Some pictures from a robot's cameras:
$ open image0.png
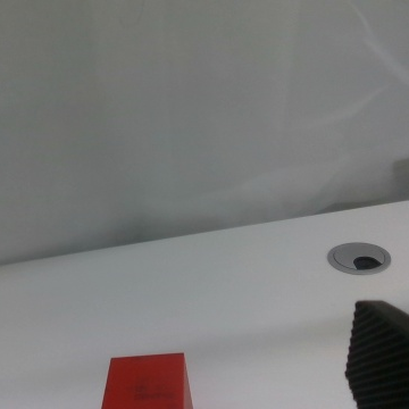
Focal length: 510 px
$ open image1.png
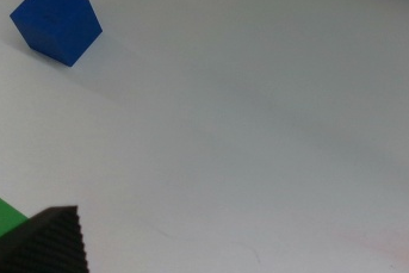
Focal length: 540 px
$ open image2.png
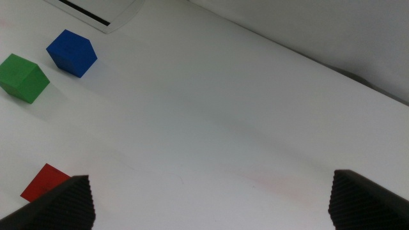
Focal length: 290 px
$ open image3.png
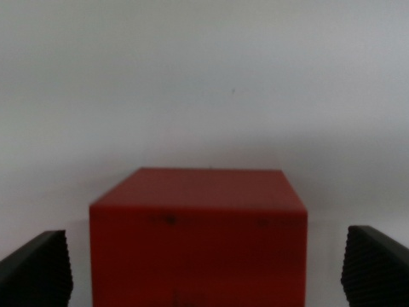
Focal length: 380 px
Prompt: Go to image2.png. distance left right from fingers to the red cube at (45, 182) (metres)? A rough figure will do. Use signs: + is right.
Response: -0.22

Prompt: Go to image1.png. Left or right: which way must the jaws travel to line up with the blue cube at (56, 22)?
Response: left

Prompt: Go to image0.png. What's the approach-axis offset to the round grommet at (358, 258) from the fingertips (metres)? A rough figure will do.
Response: 0.36

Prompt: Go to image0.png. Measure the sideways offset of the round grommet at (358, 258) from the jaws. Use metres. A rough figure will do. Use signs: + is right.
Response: +0.20

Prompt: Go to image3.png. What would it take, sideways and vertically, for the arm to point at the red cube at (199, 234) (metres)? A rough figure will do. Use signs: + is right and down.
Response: [+0.00, -0.02]

